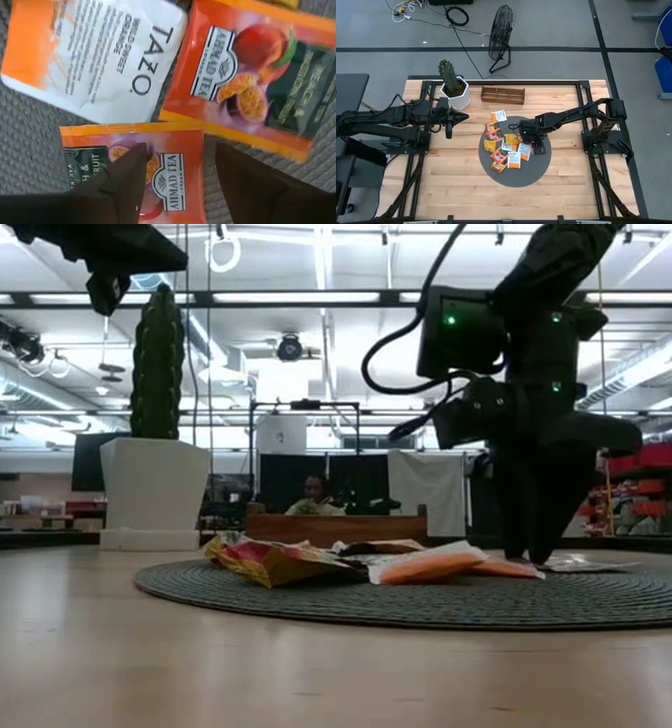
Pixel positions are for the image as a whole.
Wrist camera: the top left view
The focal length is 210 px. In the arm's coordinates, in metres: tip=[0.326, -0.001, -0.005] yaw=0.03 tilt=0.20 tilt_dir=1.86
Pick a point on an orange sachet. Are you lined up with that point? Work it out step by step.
Orange sachet: at (152, 176)
Spot straight below the gripper: (184, 151)
Offset right in the image: about -0.016 m
Offset up in the image: about -0.014 m
Image right, in the arm's axes = (cos(yaw), sin(yaw)) = (cos(0.03), sin(0.03)) = (1.000, 0.030)
Image up, in the arm's axes = (-sin(yaw), cos(yaw)) = (-0.030, 1.000)
Move = offset right * image right + offset up * image up = -0.016 * (1.000, 0.030) + (-0.014) * (-0.030, 1.000) = (-0.016, -0.014) m
Target = tip + move = (0.326, -0.001) + (-0.016, -0.014) = (0.310, -0.015) m
Length of the move = sqrt((-0.016)^2 + (-0.014)^2) = 0.021 m
Lined up (within 0.02 m)? 0.021 >= 0.02, so no
